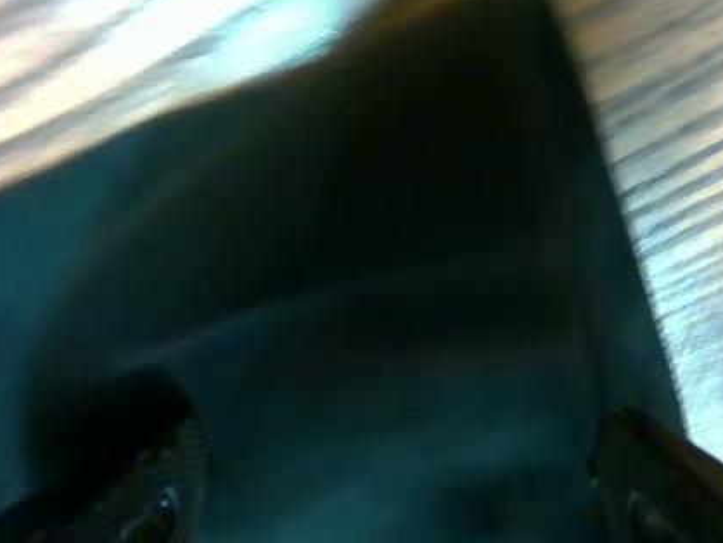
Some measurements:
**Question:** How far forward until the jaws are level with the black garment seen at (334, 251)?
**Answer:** 2.1 cm

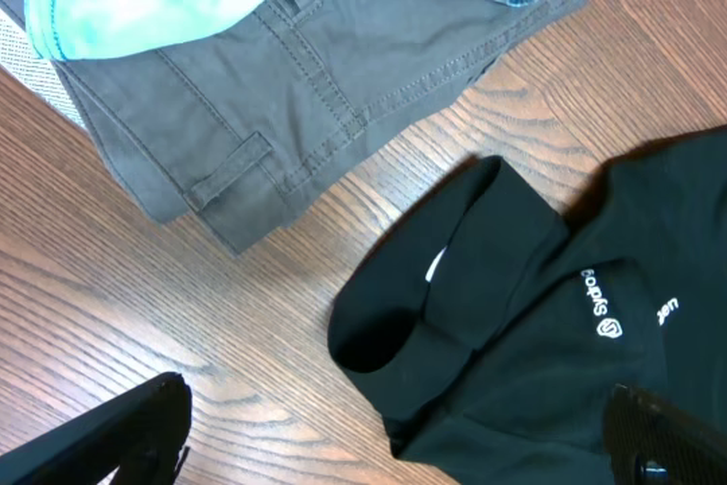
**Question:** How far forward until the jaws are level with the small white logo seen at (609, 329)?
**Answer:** 18.2 cm

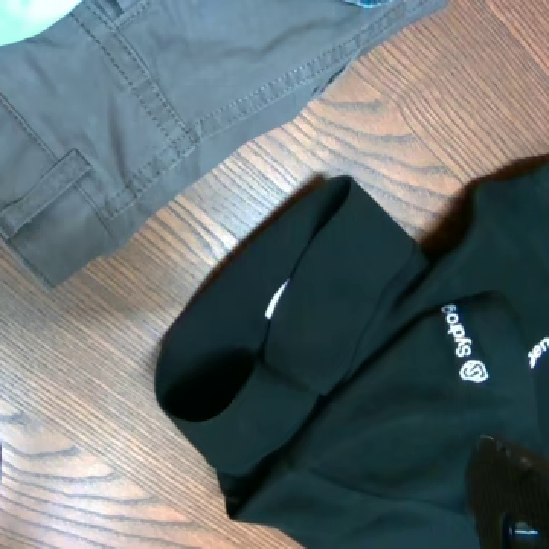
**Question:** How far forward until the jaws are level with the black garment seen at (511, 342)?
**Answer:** 19.8 cm

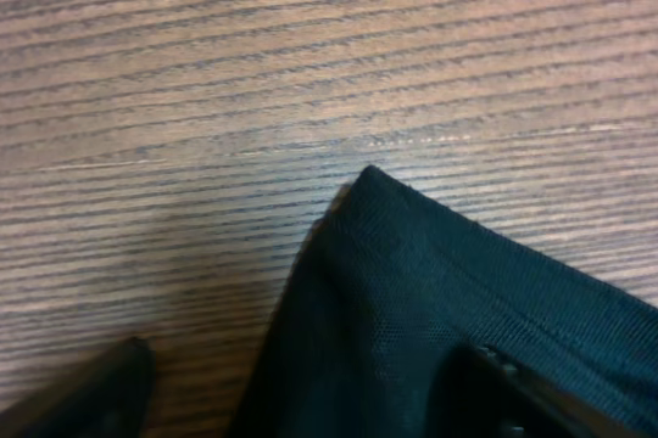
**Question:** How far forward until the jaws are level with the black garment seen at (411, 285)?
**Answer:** 1.6 cm

